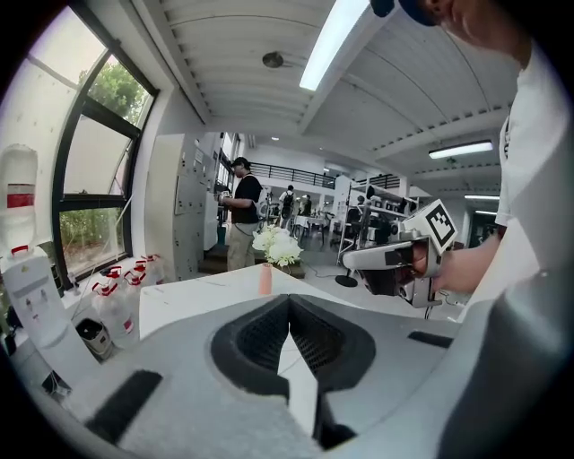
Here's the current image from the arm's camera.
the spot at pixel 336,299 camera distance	0.56 m
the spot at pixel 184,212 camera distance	1.44 m
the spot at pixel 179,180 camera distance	1.23 m
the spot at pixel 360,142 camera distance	2.55 m
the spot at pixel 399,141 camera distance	2.01 m
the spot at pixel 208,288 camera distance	0.52 m
